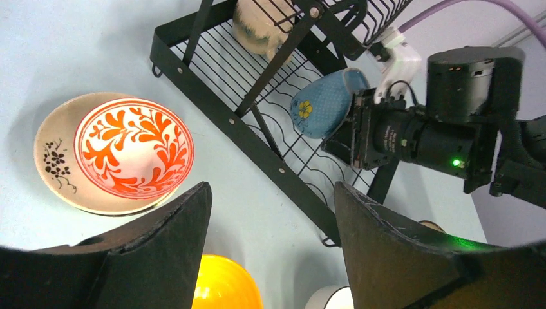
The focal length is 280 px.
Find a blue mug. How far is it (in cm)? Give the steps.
Pixel: (321, 102)
Opposite edges: (298, 129), (358, 69)
Size in the image = sqrt((358 - 298)^2 + (129 - 69)^2) = 85 px
Physical size ≈ 11.6 cm
Depth = focal length * physical size / size in the image = 280 * 11.6 / 85 = 38.2 cm
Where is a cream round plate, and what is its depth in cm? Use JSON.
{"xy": [65, 179], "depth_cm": 28.8}
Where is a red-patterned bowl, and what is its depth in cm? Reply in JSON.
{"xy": [133, 141], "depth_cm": 32.9}
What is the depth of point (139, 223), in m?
0.090
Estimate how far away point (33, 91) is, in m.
0.320
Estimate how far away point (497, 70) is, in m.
0.214
